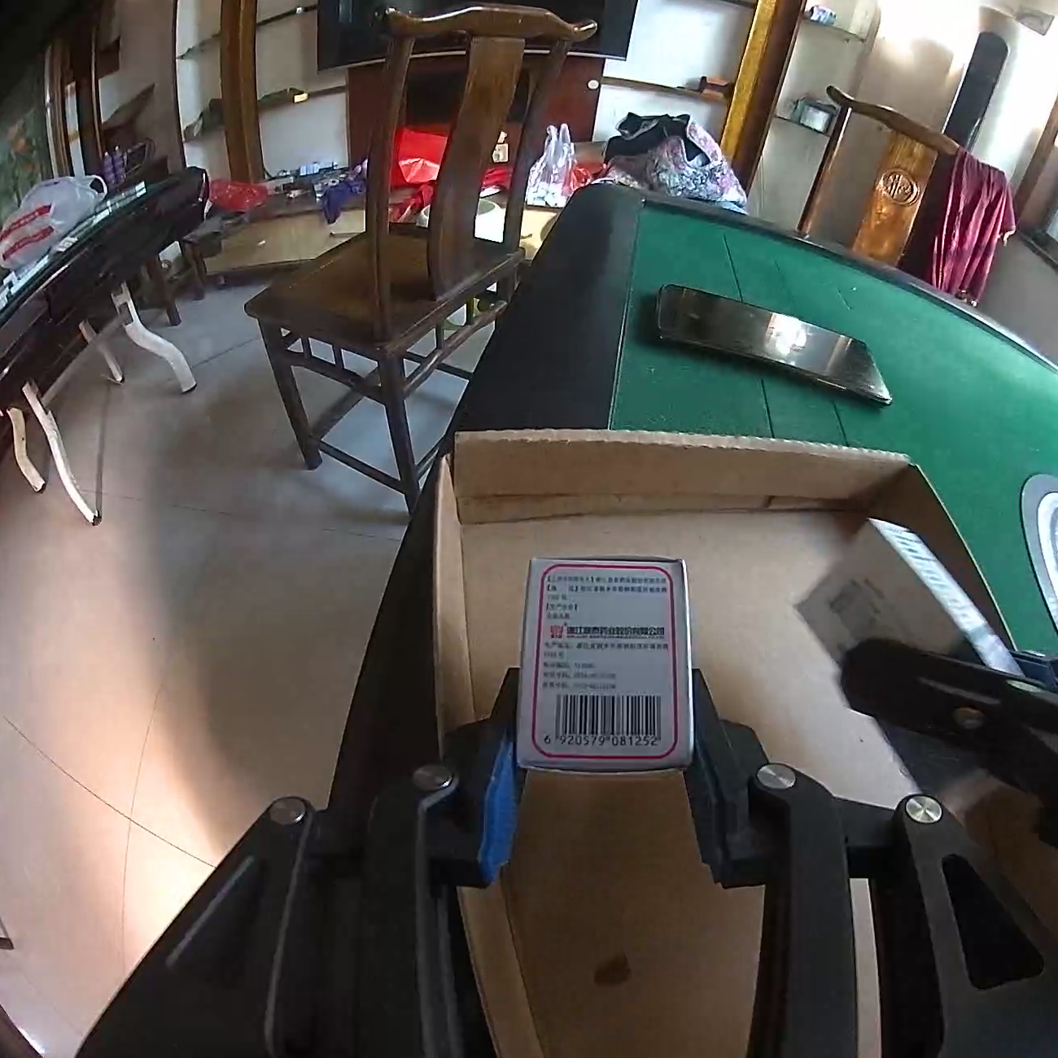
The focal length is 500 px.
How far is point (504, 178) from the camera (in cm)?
143.8
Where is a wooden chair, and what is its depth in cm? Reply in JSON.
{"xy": [414, 245], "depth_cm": 82.3}
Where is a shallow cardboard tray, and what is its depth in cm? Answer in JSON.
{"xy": [691, 481], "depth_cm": 17.7}
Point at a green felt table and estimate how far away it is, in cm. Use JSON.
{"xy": [976, 424], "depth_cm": 30.4}
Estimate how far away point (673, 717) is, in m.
0.093
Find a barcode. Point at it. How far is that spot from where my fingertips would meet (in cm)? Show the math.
Where the fingertips would meet: at (603, 681), depth ≈ 13.1 cm
Barcode: at (609, 715), depth ≈ 9.3 cm
Ahead = object depth − fingertip depth = 9.3 − 13.1 = -3.8 cm
Right of the fingertips ≈ 0.1 cm
Down from the fingertips ≈ -0.3 cm
Straight-line distance = √(ahead² + right² + down²) = √((-3.8)² + 0.1² + (-0.3)²) = 3.8 cm
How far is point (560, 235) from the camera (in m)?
0.343
